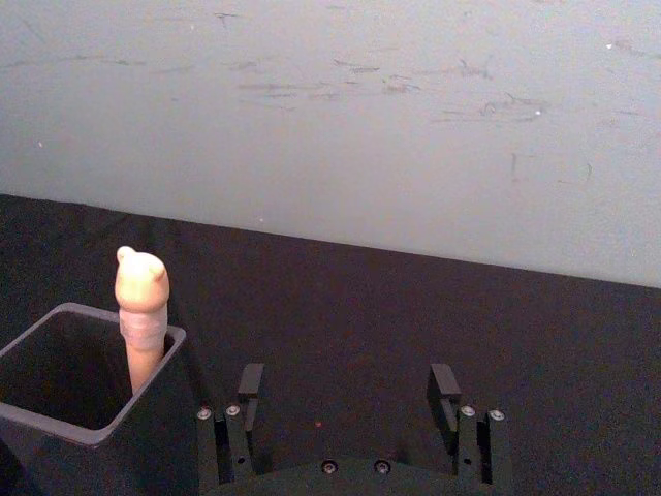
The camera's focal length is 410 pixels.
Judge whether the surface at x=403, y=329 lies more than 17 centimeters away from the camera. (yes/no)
Yes.
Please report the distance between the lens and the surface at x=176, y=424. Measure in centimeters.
Close to 16.6 centimeters.
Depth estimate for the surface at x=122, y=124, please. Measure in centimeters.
Looks like 45.4 centimeters.
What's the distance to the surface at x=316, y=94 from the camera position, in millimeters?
The depth is 383 millimeters.
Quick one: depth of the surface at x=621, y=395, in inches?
The camera is 11.5 inches from the surface at x=621, y=395.
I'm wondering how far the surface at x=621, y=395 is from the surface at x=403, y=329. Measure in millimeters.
Best guess: 163 millimeters.
